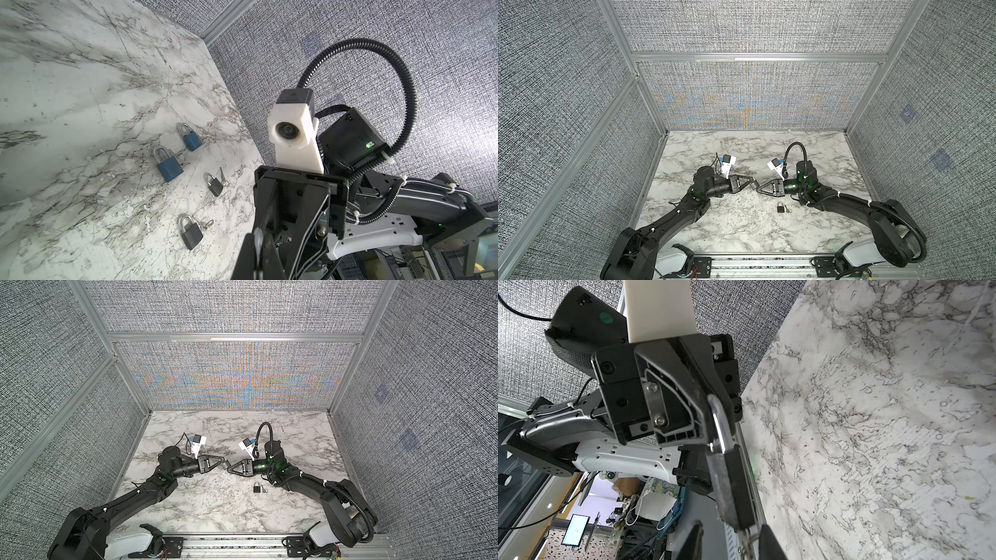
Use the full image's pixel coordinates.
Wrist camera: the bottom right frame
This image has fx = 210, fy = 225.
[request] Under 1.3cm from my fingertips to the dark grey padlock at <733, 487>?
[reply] No.
